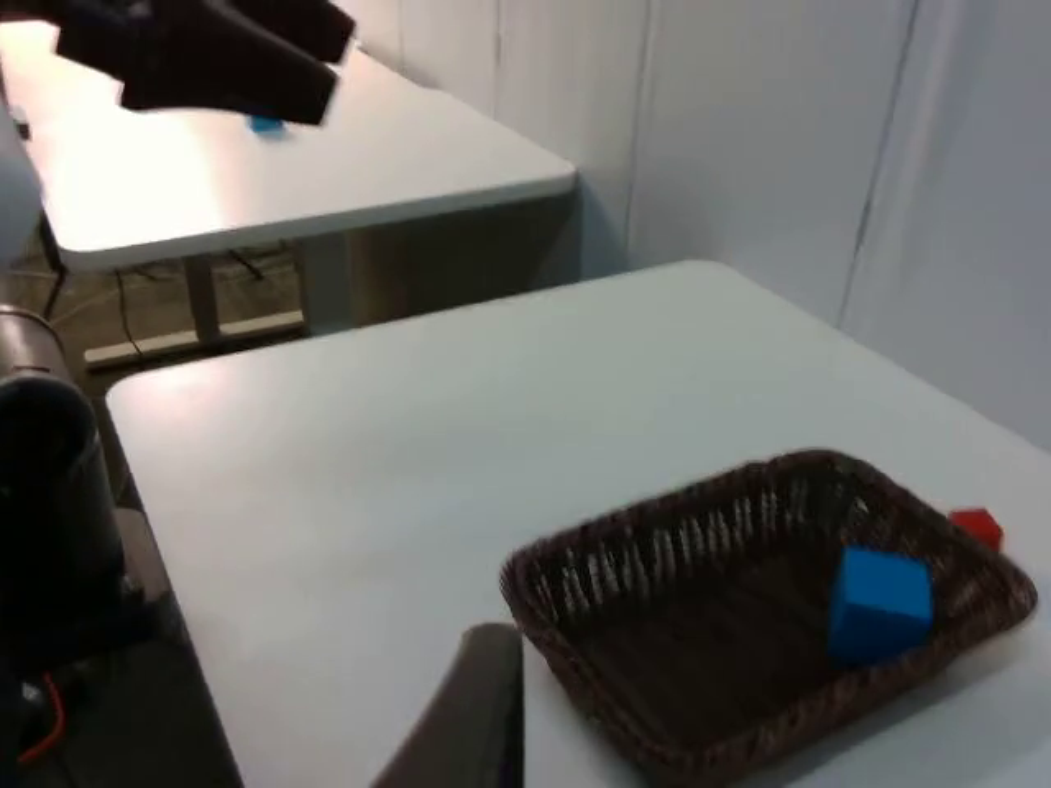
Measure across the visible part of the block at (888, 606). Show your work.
Actual size ≈ 5.8 cm
Edge pixels: (830, 606), (931, 606)
Size in pixels = 931 - 830 = 101 px
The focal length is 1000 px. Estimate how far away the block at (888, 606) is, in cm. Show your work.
Depth = focal length × actual size / size in pixels = 1000 × 5.8 / 101 = 57.4 cm
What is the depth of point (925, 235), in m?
0.915
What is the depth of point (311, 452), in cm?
81.7
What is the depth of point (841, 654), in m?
0.626
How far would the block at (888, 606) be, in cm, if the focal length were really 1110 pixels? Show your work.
Depth = focal length × actual size / size in pixels = 1110 × 5.8 / 101 = 63.7 cm
